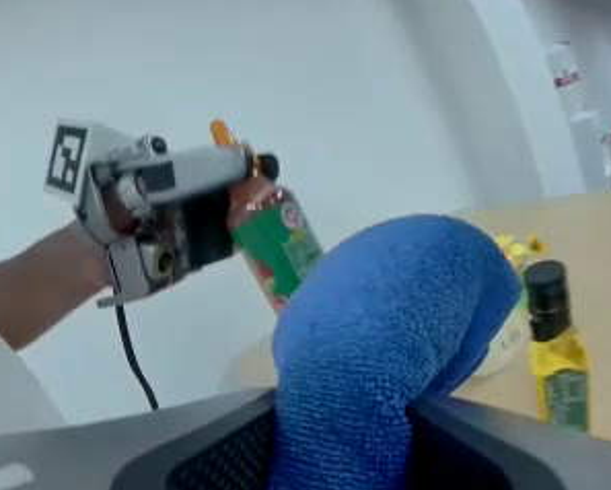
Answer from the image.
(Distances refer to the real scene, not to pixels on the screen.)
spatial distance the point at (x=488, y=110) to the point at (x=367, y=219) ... 0.754 meters
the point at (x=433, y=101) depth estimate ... 1.156 meters
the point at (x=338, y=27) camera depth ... 0.980 meters
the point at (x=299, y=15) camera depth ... 0.920 meters
